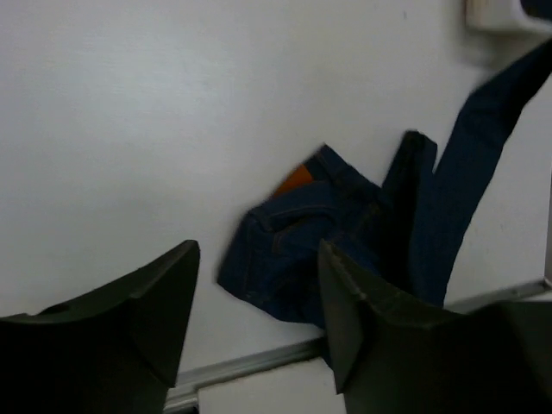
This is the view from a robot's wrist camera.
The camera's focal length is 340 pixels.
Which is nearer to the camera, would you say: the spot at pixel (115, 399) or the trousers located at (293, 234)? For the spot at pixel (115, 399) versus the trousers located at (293, 234), closer to the camera is the spot at pixel (115, 399).
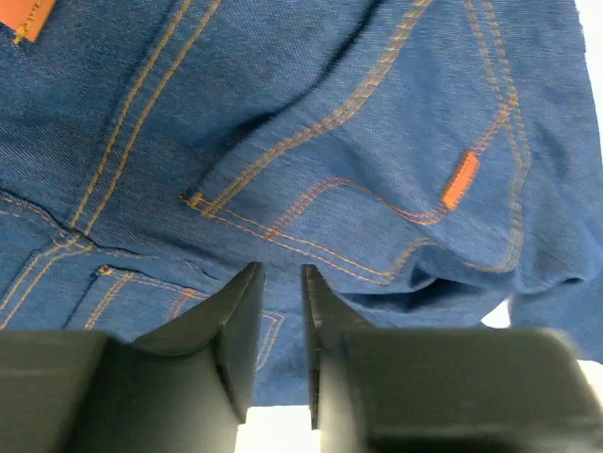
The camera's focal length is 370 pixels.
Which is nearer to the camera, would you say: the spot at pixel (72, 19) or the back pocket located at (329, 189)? For the spot at pixel (72, 19) versus the back pocket located at (329, 189), closer to the camera is the spot at pixel (72, 19).
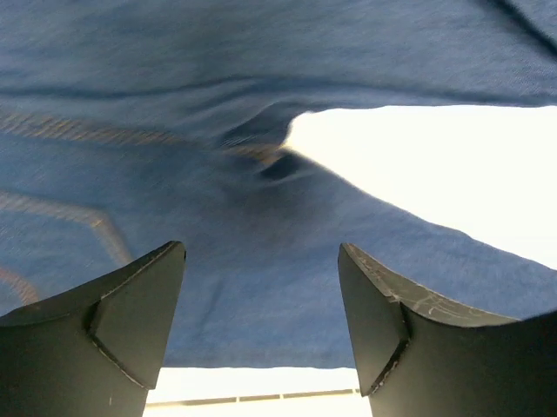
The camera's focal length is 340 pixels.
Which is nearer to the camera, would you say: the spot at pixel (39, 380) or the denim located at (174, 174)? For the spot at pixel (39, 380) versus the denim located at (174, 174), closer to the camera is the spot at pixel (39, 380).
